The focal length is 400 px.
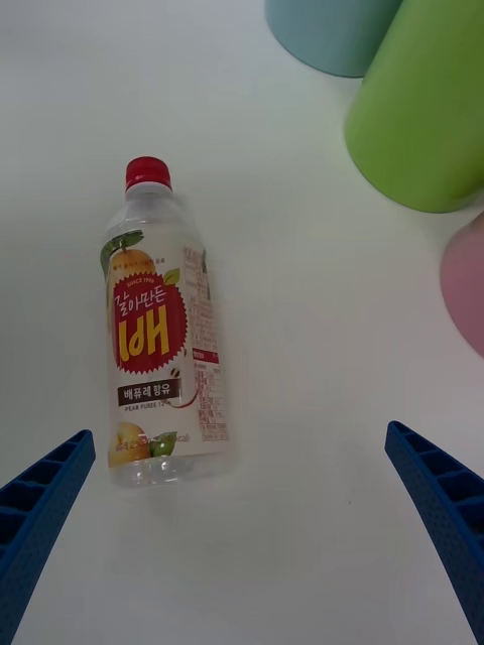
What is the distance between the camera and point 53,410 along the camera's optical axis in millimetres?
255

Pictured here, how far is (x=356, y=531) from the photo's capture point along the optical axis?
265 millimetres

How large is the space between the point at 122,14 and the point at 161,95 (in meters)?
0.10

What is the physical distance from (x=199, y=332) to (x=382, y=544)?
0.19m

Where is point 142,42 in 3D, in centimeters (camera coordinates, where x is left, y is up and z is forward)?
(8.8, 26.2, 36.2)

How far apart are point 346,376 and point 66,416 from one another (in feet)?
0.65

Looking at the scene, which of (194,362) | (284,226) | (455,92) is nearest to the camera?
(194,362)

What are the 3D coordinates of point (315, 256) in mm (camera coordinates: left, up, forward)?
(-63, 57, 325)

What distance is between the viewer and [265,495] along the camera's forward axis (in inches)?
10.33

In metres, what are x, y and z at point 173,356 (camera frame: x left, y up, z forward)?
(0.034, -0.016, 0.212)

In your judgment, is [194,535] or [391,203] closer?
[194,535]

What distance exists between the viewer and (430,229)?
1.165 ft

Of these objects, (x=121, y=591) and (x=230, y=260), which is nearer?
(x=121, y=591)

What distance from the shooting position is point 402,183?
339 millimetres

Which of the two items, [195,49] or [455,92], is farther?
[195,49]

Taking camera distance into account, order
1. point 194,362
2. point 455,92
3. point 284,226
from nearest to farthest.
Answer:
point 194,362 < point 455,92 < point 284,226

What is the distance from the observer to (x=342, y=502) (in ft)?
0.88

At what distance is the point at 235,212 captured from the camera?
1.064 ft

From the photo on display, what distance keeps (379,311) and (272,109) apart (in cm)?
21.2

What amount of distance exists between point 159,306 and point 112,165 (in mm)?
163

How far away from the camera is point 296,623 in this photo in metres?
0.24

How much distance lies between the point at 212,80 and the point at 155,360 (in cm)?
28.9

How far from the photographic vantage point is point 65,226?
0.29 metres
